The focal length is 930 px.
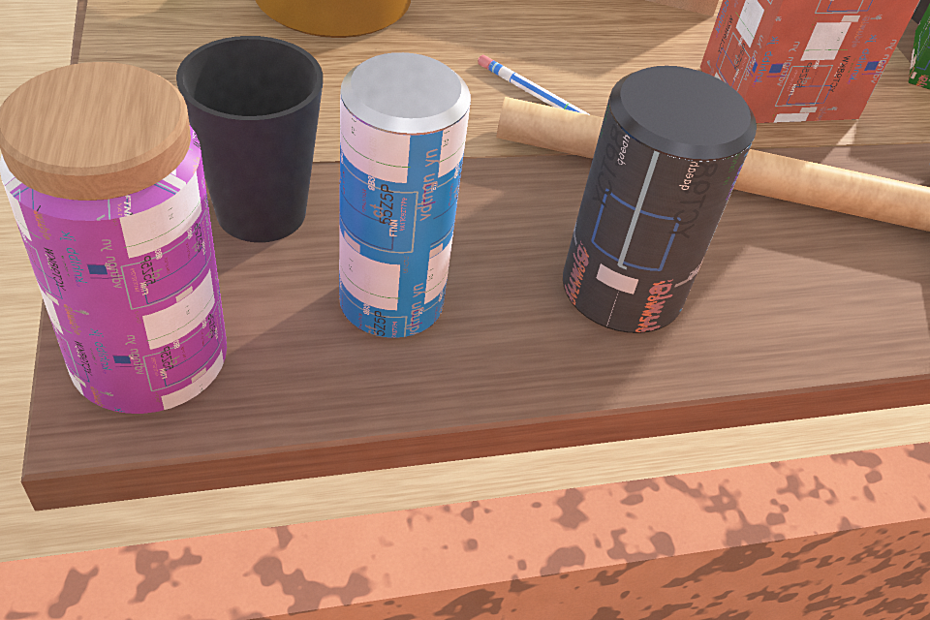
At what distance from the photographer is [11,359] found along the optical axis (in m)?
1.498

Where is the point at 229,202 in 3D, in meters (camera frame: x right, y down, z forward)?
(-0.120, -0.054, 0.474)

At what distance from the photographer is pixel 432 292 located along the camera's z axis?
0.443m

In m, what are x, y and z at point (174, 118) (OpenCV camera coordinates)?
(-0.104, -0.069, 0.335)

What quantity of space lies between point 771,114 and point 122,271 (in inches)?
17.17

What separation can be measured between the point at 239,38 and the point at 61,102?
0.488 feet

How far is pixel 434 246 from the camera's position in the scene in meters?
0.419

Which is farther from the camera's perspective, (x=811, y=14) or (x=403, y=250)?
(x=811, y=14)

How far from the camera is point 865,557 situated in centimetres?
23.4

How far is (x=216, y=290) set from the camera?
403mm

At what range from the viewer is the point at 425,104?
1.214 feet

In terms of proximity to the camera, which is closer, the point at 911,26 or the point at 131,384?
the point at 131,384

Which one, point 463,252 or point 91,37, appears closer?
point 463,252

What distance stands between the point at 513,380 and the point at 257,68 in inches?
8.12

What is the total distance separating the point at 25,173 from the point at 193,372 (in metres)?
0.121

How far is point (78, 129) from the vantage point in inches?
12.82

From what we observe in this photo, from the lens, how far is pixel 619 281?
0.451 m

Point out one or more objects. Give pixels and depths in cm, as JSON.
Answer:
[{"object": "jar", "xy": [116, 231], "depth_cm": 33.1}, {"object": "cup", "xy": [254, 149], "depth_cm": 44.0}]
